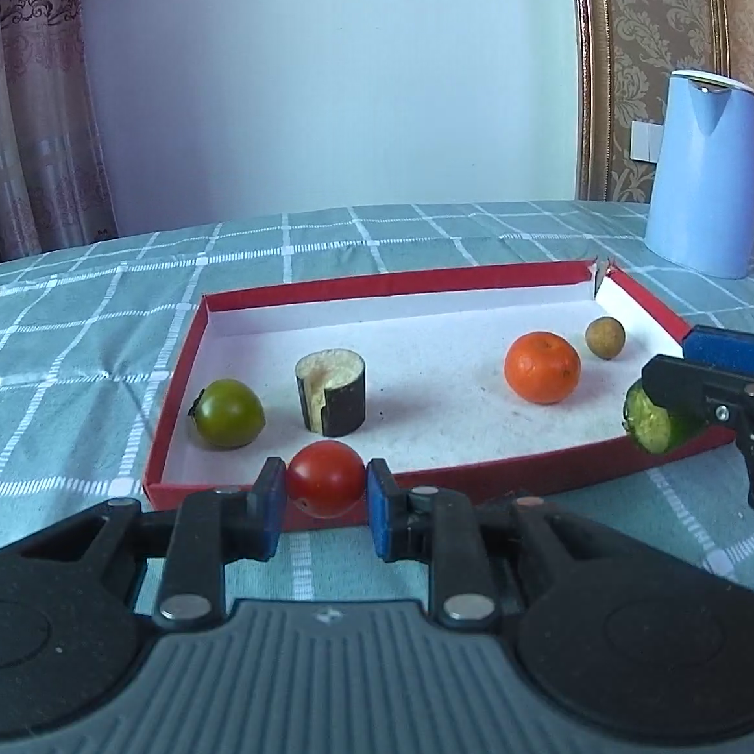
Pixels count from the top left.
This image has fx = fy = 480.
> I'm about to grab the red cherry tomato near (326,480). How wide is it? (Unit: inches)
1.0 inches
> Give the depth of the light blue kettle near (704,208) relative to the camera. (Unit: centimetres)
40.5 centimetres
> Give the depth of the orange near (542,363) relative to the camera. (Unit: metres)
0.249 metres
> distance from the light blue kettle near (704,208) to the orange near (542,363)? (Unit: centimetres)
38.2 centimetres
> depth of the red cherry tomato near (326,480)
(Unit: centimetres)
14.2 centimetres
